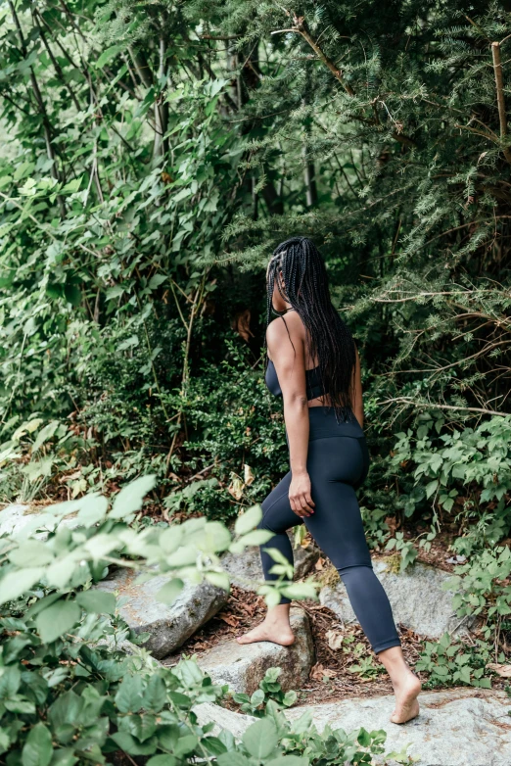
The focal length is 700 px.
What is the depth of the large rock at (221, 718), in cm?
238.7
